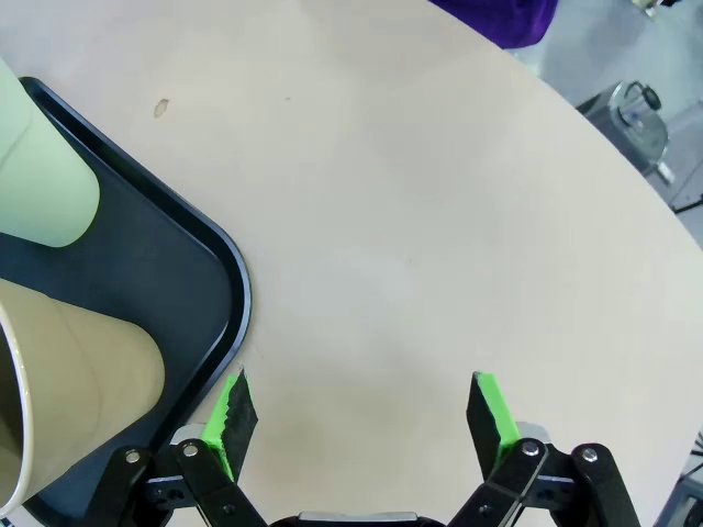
Input: quick q: the tray at <226, 276> under 200mm from the cam? Answer in JSON.
Output: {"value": false}
Input: depth from camera for pixel <152, 200>
(in millimetres) Answer in JSON.
Output: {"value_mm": 241}
Input: Given 310mm, is pixel <321, 457> nearer the camera than that? Answer in JSON.
Output: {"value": true}
Input: Distance of pixel <488, 294> from the lens? (in millimetres) Answer in JSON.
Output: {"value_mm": 268}
Input: What's the camera depth reading for pixel <180, 223>? (in millimetres) Answer in JSON.
Output: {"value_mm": 241}
Input: How far into the scene is pixel <271, 155>, counting from the camera? (in millimetres) Answer in JSON.
Output: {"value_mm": 262}
Input: Tell me the distance from the viewpoint to pixel <238, 336>. (in millimetres) Answer in JSON.
Output: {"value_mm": 231}
